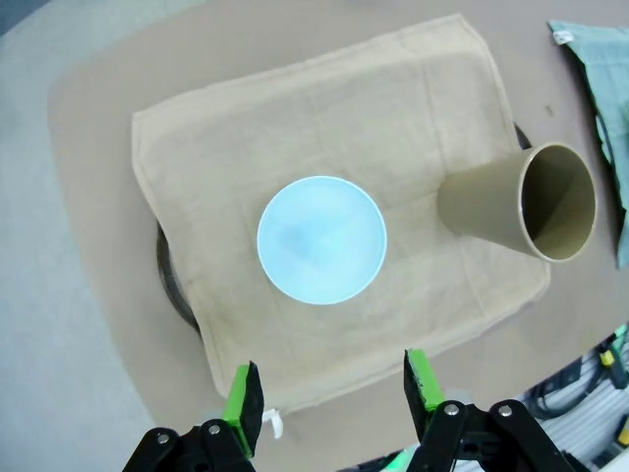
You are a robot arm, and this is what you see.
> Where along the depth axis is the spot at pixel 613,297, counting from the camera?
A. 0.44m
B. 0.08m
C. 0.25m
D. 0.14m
A
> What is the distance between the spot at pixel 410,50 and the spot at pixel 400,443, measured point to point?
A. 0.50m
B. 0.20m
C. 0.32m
A
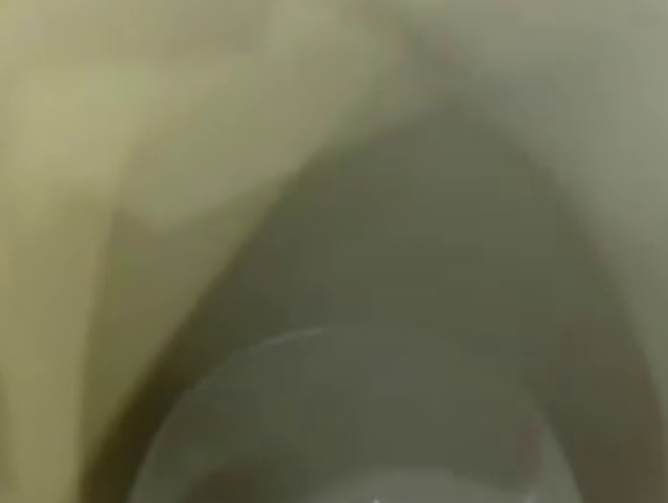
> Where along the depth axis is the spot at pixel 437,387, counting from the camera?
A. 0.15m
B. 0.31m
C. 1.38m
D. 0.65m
A
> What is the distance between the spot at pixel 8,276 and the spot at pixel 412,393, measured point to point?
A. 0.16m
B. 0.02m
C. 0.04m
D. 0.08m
D
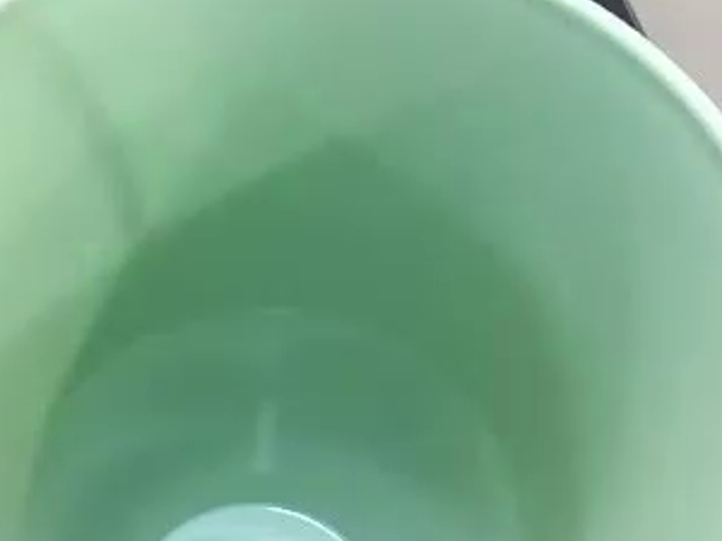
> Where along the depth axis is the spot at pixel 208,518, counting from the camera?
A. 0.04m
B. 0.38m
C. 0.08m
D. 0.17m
D
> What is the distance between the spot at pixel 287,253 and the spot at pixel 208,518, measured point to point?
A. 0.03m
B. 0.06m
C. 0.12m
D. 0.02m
B
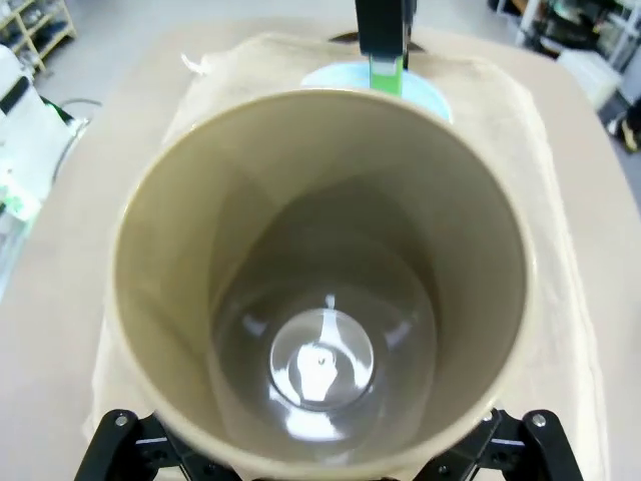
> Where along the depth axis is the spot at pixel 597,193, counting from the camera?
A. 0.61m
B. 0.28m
B
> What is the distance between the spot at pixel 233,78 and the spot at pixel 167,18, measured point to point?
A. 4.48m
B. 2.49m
B
